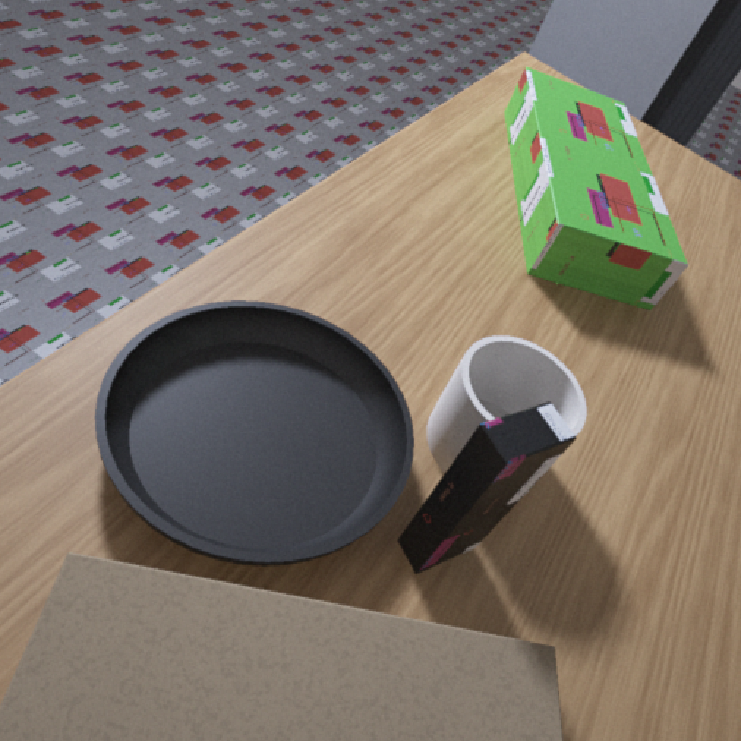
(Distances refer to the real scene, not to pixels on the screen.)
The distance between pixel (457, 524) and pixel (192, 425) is 10.9 centimeters.
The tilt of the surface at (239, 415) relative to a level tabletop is 0 degrees.
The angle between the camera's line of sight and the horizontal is 47 degrees.
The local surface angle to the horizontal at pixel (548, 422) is 0 degrees.
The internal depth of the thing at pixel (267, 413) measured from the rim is 1.4 centimeters.
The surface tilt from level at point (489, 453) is 89 degrees.
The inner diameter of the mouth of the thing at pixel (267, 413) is 11.1 centimeters.
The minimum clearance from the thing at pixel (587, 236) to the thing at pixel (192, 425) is 14.4 centimeters.
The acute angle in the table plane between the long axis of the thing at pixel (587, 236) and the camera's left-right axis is 86 degrees.
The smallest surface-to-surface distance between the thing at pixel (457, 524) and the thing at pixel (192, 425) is 0.8 centimeters.
